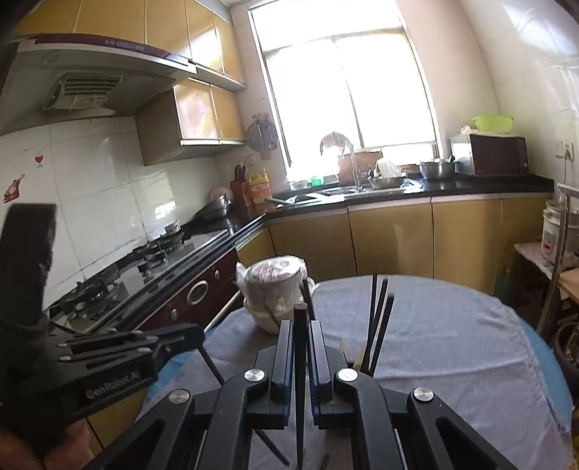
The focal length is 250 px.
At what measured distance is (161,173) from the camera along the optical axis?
1323 mm

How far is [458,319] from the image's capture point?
43.4cm

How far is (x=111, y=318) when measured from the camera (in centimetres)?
46.3

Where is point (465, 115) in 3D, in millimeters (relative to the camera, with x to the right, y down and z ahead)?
(1225, -903, 1261)

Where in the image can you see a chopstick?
(300, 380)

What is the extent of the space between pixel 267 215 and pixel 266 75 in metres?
1.18

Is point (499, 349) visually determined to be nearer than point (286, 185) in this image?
Yes

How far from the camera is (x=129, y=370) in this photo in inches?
3.06

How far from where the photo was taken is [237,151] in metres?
1.81

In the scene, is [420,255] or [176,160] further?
[176,160]

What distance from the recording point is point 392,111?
148.8 centimetres

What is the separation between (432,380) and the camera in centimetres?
31.6

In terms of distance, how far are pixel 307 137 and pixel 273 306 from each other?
150.2cm

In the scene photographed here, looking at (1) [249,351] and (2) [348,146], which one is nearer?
(1) [249,351]

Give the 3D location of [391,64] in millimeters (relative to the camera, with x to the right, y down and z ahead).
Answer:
(716, -1277, 1365)

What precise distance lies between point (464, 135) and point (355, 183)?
799mm

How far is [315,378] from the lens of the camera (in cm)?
7.7

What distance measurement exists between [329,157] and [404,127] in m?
0.61
